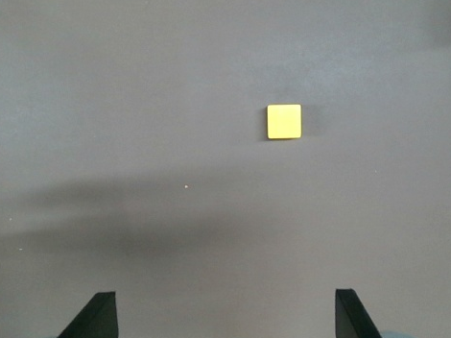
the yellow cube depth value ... 22.0 in
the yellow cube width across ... 1.9 in
